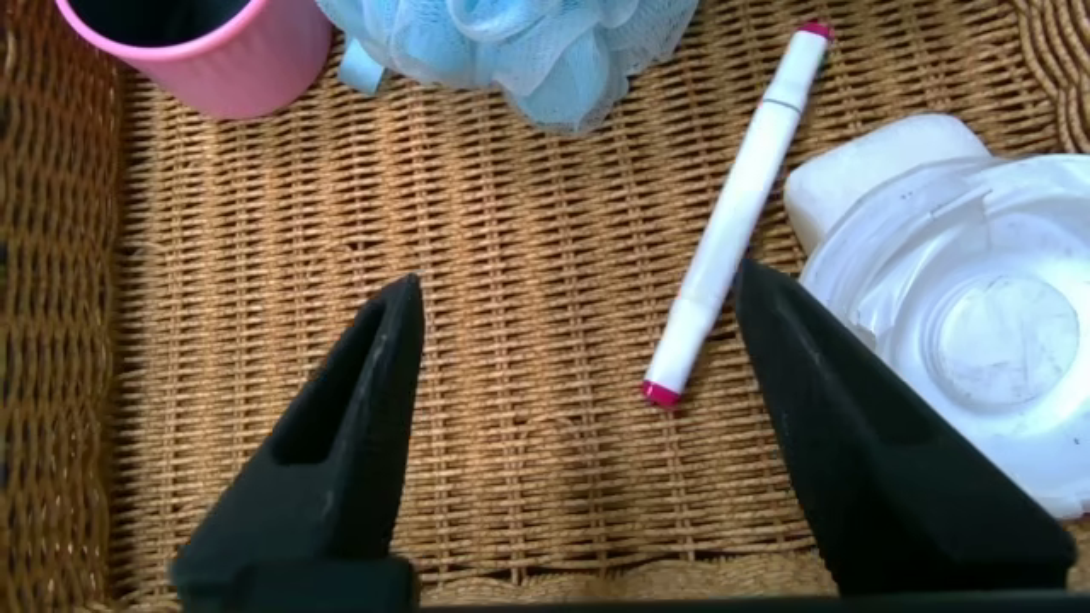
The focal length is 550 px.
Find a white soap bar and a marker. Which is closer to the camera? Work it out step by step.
White soap bar: pixel (925, 138), depth ≈ 16.8 cm
Marker: pixel (699, 303), depth ≈ 19.5 cm
Comparison: 16.8 < 19.5
Closer to the camera: white soap bar
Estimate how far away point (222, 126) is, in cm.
24.7
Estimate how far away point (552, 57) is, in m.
0.17
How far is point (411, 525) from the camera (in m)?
0.20
